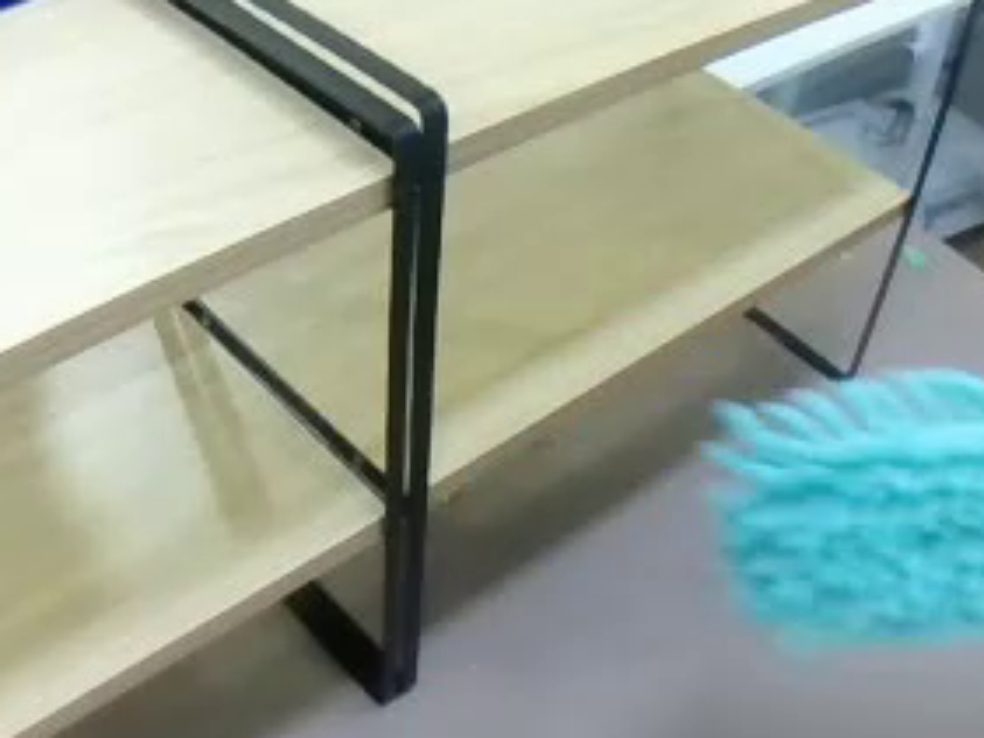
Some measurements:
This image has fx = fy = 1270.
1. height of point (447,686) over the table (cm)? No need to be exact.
0
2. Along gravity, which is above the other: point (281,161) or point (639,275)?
point (281,161)
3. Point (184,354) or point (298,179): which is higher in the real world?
point (298,179)
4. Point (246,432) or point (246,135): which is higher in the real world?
point (246,135)
